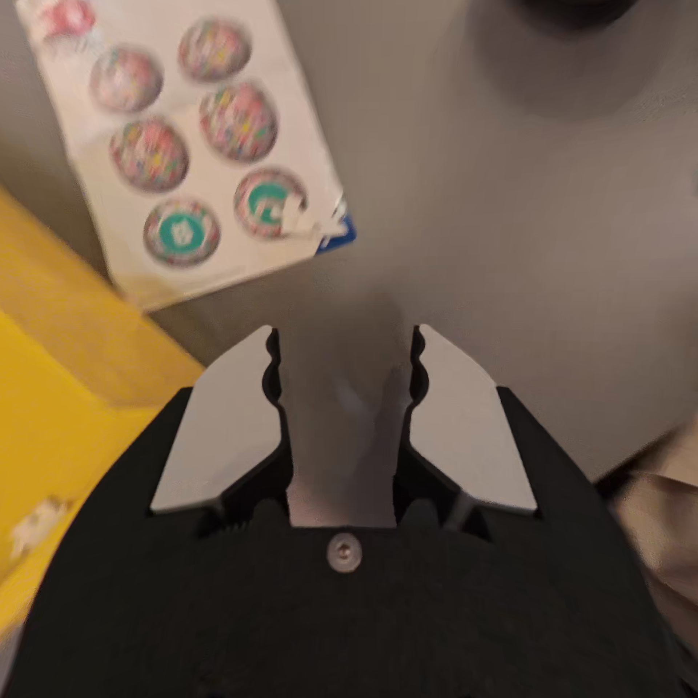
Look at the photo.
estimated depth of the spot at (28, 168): 7 inches.
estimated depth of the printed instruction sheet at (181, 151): 7 inches.
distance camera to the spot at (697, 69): 8 inches.
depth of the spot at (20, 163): 7 inches.
